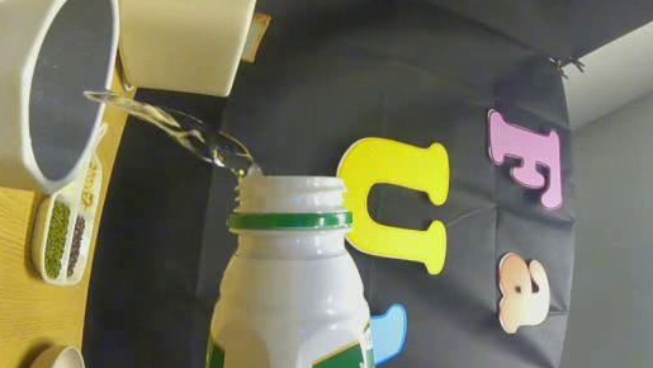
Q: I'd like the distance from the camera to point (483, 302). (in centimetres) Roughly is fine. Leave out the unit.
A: 101
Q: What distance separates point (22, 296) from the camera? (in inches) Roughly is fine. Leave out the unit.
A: 12
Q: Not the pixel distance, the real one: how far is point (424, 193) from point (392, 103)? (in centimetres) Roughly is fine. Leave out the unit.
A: 29
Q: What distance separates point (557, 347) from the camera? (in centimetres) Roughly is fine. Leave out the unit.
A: 110
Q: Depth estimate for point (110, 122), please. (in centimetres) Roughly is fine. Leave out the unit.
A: 61
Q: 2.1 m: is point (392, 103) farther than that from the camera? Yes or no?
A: no
